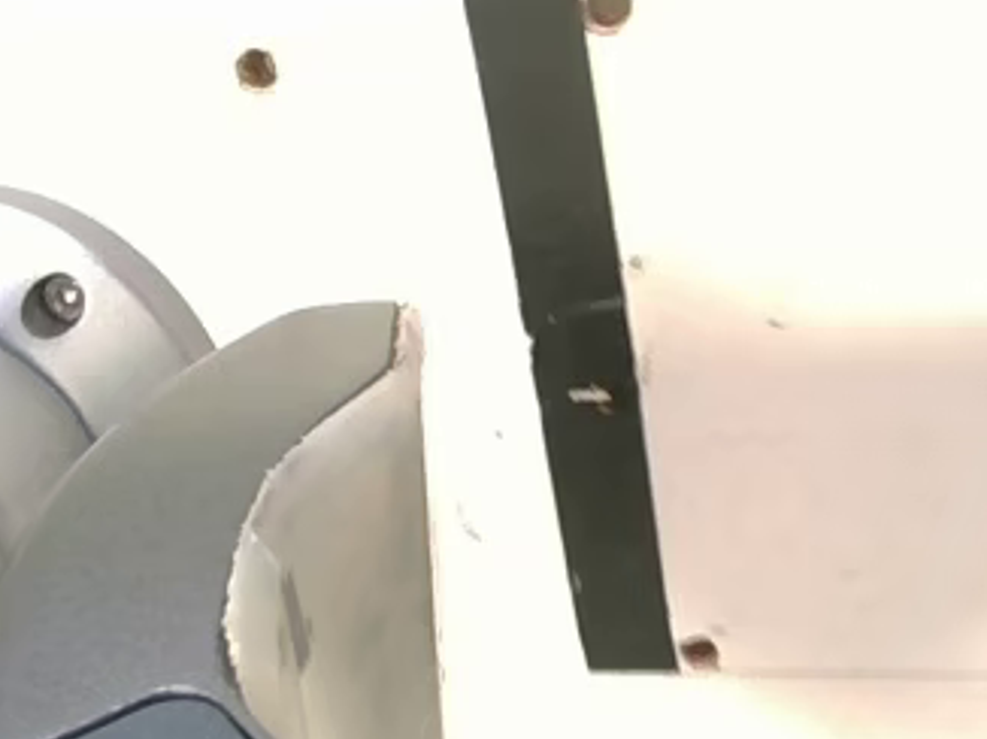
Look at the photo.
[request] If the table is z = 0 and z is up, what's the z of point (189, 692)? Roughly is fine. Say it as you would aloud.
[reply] sixteen centimetres
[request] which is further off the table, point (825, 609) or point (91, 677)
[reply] point (91, 677)
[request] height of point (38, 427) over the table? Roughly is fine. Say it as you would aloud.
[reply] three centimetres
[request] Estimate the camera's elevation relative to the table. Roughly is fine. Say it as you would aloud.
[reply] twenty-one centimetres
